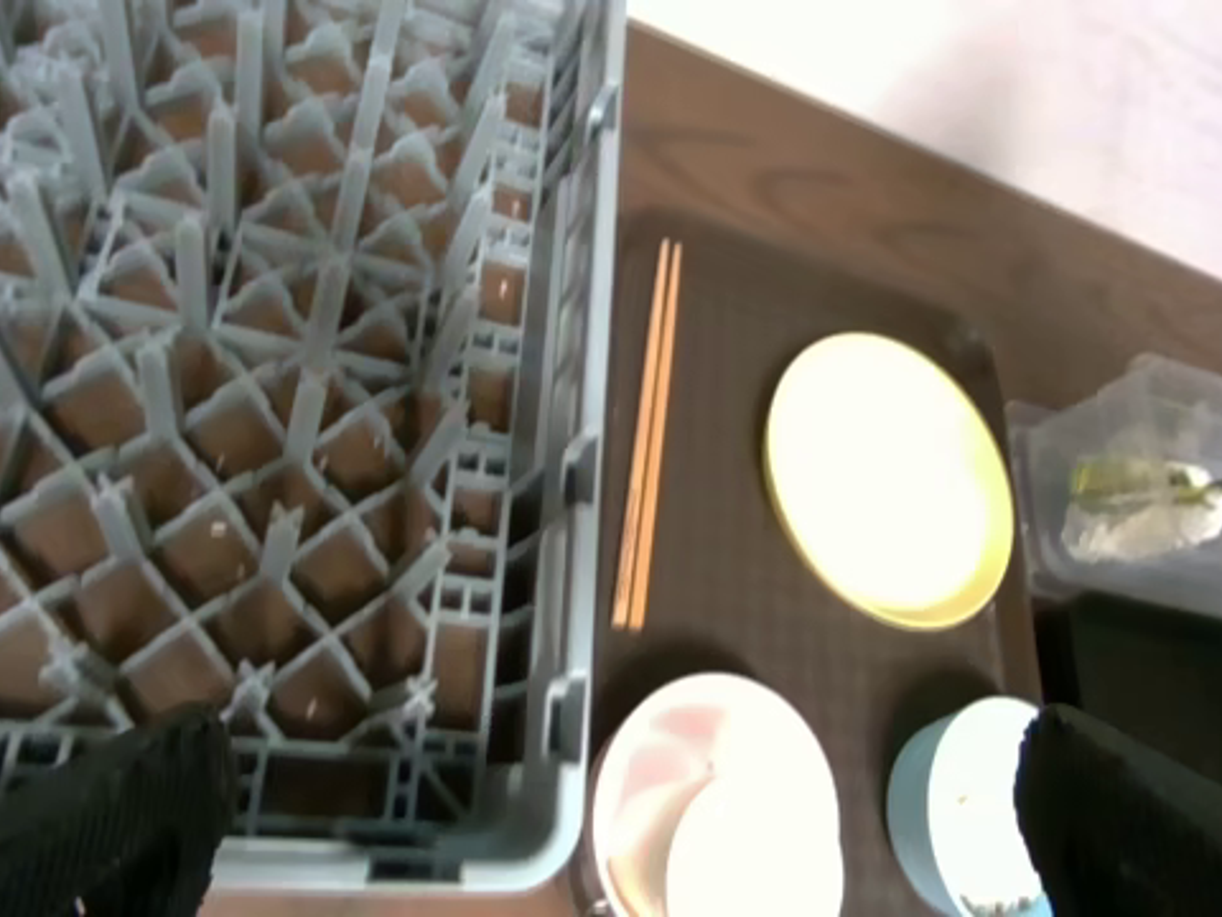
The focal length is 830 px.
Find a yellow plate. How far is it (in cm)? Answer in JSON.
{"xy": [889, 482], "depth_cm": 51.5}
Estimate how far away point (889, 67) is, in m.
0.594
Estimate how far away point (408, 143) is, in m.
0.440
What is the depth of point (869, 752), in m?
0.448
